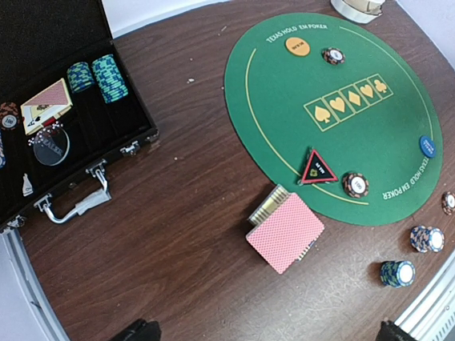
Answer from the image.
**Question:** Need the left-right offset of the red-black triangle marker at pixel <317, 172> wrt the fingertips.
**Answer:** From here, 8.0 cm to the right.

**Question:** Side offset from my fingertips to the black case at pixel <109, 135>?
**Answer:** About 22.5 cm to the left.

**Question:** In the wrist camera, up or down from the end effector centerline, how far is the black case at pixel <109, 135>?
**Answer:** Approximately 3.2 cm up.

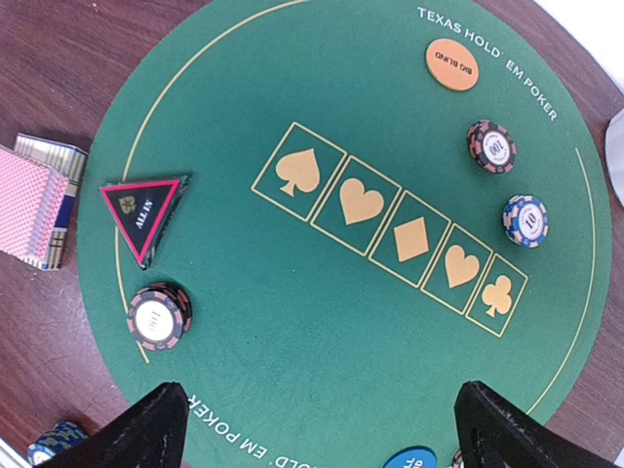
**Question:** Need the left-right offset of the chip at pixel <492, 146> wrt the fingertips.
**Answer:** From here, 13.1 cm to the right.

**Question:** Side offset from my fingertips to the red-black triangle marker at pixel <141, 207>?
**Answer:** About 11.6 cm to the left.

**Question:** In the wrist camera, up or down from the end effector centerline, how far is the chip at pixel <492, 146>?
**Answer:** Approximately 5.7 cm up.

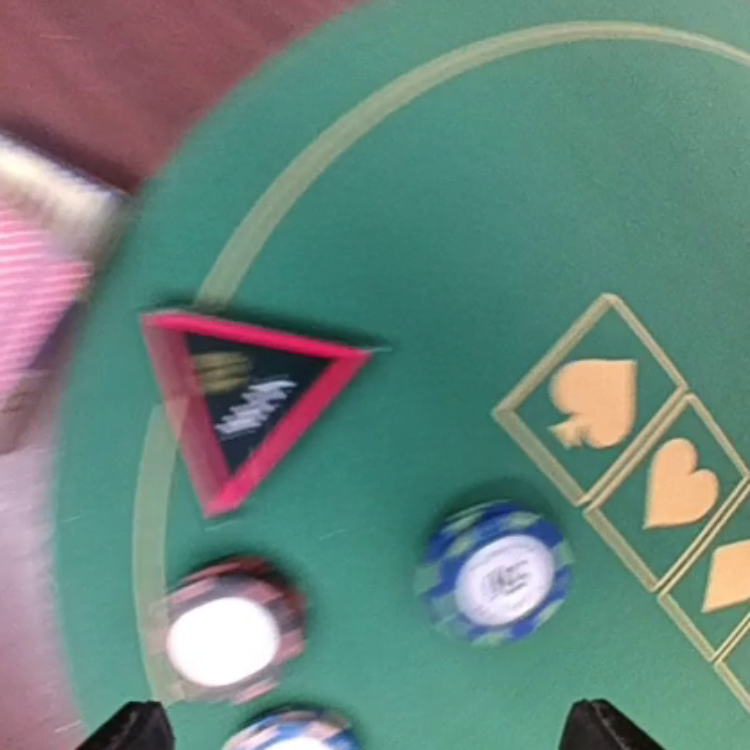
**Question:** Need the left-right offset of the blue-edged chip at pixel <494, 578> wrt the fingertips.
**Answer:** From here, 3.8 cm to the right.

